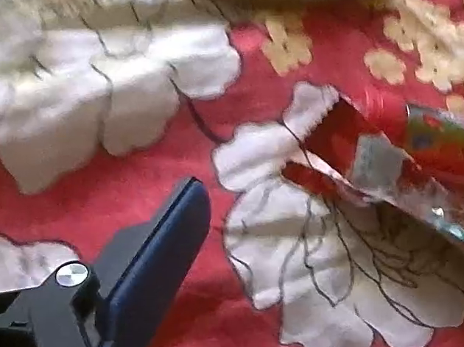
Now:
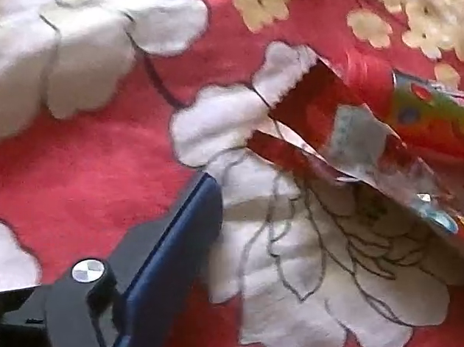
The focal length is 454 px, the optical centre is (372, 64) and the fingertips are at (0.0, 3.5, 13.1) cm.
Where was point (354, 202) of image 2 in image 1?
[377, 219]
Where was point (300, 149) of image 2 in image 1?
[328, 175]
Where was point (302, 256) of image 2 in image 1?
[332, 267]
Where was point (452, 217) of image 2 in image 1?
out of view
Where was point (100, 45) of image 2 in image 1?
[148, 92]
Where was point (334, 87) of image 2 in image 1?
[355, 120]
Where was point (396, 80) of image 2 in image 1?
[410, 111]
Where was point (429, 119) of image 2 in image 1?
[440, 144]
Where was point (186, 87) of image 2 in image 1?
[225, 125]
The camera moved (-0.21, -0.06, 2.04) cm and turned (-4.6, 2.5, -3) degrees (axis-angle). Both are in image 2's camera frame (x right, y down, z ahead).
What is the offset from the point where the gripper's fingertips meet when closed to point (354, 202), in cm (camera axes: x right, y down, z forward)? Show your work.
In image 1: (377, 219)
Lens distortion: too large to triangulate
Depth ≈ 14.0 cm
Right of the camera ≈ -0.6 cm
Down from the camera ≈ 4.4 cm
From the fingertips = (right, down, depth) - fingertips = (-0.6, 4.4, 14.0) - (0.0, 3.5, 13.1) = (-0.6, 0.9, 0.9) cm
If I closed now, would that point be between the fingertips? maybe
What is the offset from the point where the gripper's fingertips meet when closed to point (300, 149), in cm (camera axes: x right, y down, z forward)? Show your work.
In image 1: (328, 175)
Lens distortion: small
Corrected for the turn = (328, 175) rotated by (4.6, -2.5, 3) degrees = (304, 135)
Shift in y = 135 - 149 = -14 px
Pixels from centre = 135 - 64 = 71 px
Depth = (focal length × move down - pixels from centre × move ahead) / shift = (454 × (-0.06) - 71 × 2.04) / (-14) = (-27.24 - 144.84) / (-14) = -172.08 / (-14) = 12.3 cm
Right of the camera = (x - centre x) × depth / focal length = (300 - 372) × 12.3 / 454 = -2.0 cm
Down from the camera = (y - centre y) × depth / focal length = (149 - 64) × 12.3 / 454 = 2.3 cm
From the fingertips = (right, down, depth) - fingertips = (-2.0, 2.3, 12.3) - (0.0, 3.5, 13.1) = (-2.0, -1.2, -0.8) cm
If I closed now, would that point be between the fingertips? maybe
